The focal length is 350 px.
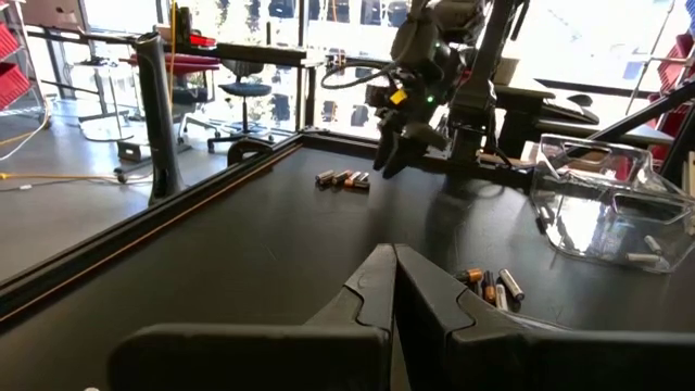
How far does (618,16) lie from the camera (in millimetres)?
2787

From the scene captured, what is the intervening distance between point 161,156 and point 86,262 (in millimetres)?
2106

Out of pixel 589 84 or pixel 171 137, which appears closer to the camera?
pixel 171 137

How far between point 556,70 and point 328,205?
10.963 ft

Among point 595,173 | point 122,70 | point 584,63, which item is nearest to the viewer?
point 595,173

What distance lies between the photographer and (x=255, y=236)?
1.437ft

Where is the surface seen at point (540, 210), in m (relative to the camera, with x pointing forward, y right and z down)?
(0.560, 0.304, 0.018)

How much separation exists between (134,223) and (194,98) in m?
3.481

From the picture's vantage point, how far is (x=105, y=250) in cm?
37.0

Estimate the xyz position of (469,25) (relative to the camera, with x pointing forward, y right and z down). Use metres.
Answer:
(0.516, 0.176, -0.257)

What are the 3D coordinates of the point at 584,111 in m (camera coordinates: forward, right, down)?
(1.133, 0.763, -0.286)

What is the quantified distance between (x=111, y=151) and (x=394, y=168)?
3.438m

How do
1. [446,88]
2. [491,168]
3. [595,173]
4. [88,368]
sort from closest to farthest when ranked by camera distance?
[88,368], [446,88], [595,173], [491,168]

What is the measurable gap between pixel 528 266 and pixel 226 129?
3.551 metres

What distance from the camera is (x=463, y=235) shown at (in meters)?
0.488

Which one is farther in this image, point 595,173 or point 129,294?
point 595,173

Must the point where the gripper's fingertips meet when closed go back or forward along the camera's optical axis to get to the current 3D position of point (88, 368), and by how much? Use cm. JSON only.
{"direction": "forward", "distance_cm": 14.4}

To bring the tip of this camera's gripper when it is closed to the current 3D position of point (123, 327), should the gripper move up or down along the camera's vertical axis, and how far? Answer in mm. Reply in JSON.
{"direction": "down", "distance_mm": 88}

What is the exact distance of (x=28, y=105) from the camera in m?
3.560

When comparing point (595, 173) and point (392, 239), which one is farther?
point (595, 173)

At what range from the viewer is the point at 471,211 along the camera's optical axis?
56.2 cm

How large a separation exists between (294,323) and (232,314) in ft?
0.187

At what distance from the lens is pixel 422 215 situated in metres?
0.530

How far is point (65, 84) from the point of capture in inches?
139.19

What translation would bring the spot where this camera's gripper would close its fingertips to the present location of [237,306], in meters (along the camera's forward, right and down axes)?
(0.216, -0.115, 0.081)

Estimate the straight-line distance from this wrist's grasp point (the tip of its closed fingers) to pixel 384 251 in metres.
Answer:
0.012

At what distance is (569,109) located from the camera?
1.057 m
